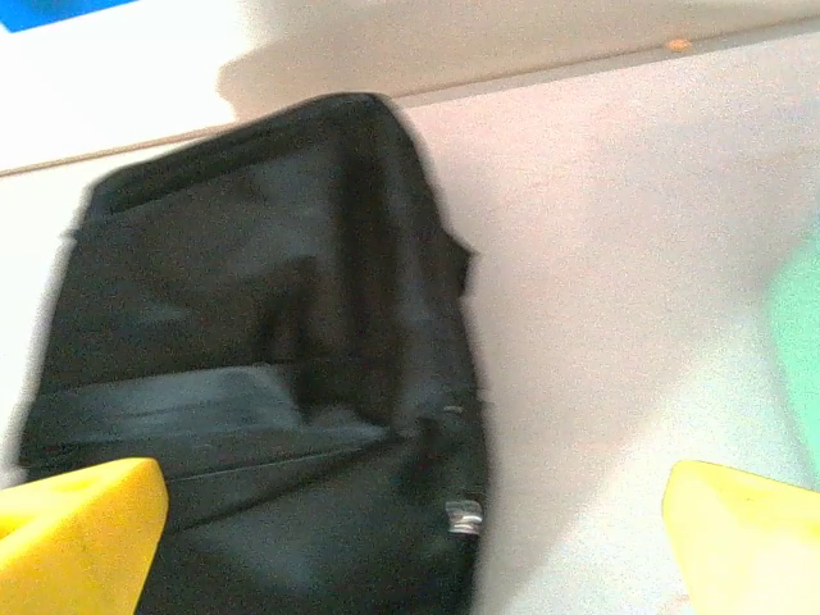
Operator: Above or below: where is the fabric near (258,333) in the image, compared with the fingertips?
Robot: above
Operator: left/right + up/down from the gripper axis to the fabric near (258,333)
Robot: left 9.0 cm and down 7.2 cm
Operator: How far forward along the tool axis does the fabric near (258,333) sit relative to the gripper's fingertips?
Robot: 18.4 cm
